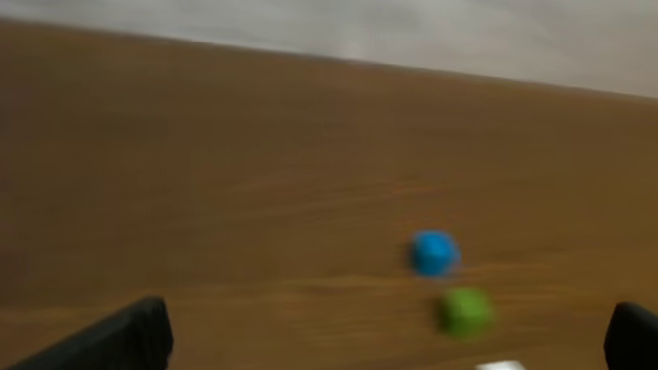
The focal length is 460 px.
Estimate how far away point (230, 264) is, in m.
0.35
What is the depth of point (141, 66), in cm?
51.4
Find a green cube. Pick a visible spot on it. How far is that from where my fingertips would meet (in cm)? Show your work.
Where the fingertips would meet: at (384, 329), depth ≈ 9.6 cm
Green cube: at (469, 316), depth ≈ 34.0 cm
Ahead = object depth − fingertip depth = 34.0 − 9.6 = 24.4 cm
Right of the fingertips ≈ 6.5 cm
Down from the fingertips ≈ 8.1 cm
Straight-line distance = √(ahead² + right² + down²) = √(24.4² + 6.5² + 8.1²) = 26.5 cm
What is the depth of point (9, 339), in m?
0.26
